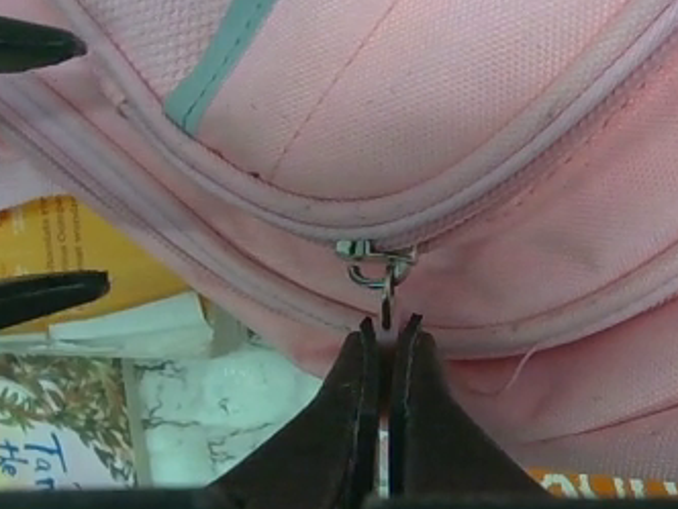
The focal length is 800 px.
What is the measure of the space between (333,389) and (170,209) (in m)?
0.061

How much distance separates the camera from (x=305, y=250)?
5.83 inches

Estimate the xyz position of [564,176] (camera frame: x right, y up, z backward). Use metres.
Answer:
(0.037, 0.013, -0.129)

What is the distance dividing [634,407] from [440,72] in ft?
0.219

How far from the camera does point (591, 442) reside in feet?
0.467

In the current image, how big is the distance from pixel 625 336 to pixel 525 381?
0.021 m

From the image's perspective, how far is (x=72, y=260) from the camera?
26.9cm

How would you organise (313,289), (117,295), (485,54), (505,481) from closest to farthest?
(505,481)
(485,54)
(313,289)
(117,295)

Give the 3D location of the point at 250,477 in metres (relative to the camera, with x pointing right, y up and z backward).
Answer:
(-0.009, -0.023, -0.086)

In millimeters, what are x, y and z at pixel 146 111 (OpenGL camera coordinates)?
(-34, 26, -147)

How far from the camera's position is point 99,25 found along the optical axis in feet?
0.495

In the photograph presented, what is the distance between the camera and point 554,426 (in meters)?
0.145

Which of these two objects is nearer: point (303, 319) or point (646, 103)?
point (646, 103)

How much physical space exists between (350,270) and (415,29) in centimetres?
4.3

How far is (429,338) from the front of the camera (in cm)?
14.1

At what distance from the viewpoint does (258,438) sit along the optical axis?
0.903ft

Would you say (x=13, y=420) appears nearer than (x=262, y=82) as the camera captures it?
No

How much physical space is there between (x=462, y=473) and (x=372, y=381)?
36 mm

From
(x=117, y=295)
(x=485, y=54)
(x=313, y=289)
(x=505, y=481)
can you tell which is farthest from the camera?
(x=117, y=295)

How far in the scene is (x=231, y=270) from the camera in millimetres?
157

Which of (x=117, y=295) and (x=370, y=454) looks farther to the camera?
(x=117, y=295)

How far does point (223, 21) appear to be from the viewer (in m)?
0.138
